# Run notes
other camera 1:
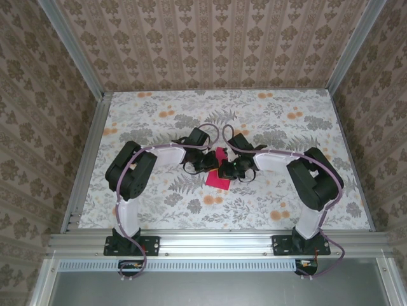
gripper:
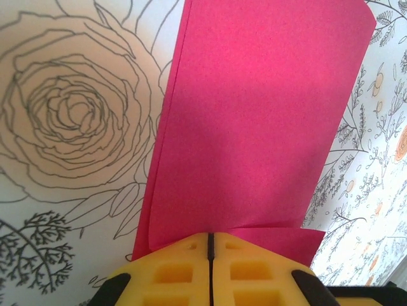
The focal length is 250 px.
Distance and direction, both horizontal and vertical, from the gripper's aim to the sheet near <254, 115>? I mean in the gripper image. right: 0.6 inches, then up: 1.8 inches
